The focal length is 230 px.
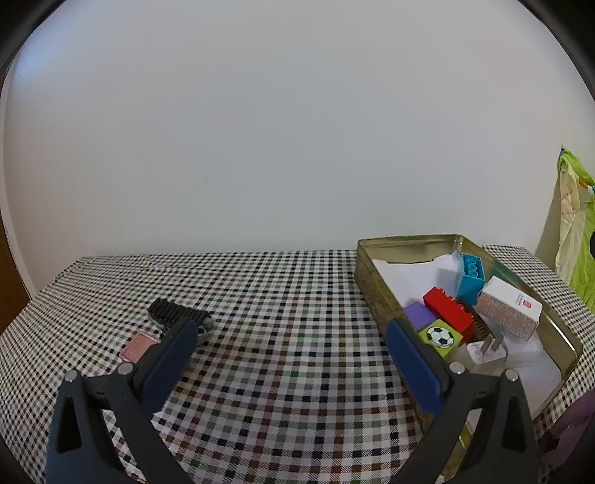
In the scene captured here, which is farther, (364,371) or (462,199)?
(462,199)

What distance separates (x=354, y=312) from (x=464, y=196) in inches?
11.92

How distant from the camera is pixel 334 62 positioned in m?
0.243

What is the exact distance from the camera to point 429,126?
272 mm

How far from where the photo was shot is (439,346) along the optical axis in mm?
138

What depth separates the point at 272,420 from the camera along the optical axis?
0.135 meters

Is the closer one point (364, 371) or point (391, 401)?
point (391, 401)

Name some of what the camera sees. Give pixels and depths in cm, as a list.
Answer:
- checked tablecloth [290, 298]: 27.0 cm

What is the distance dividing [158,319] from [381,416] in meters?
0.210

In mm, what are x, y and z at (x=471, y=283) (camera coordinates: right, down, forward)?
(202, 34, 200)

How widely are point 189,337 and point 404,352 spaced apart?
0.096 metres

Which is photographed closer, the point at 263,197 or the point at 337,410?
the point at 337,410

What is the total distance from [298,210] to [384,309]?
8.48 inches

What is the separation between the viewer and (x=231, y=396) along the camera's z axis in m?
0.154

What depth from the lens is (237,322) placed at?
23.5cm

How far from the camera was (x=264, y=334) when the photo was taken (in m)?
0.219

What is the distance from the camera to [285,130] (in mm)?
302

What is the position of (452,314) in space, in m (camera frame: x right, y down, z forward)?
(0.145, 0.056, 0.167)
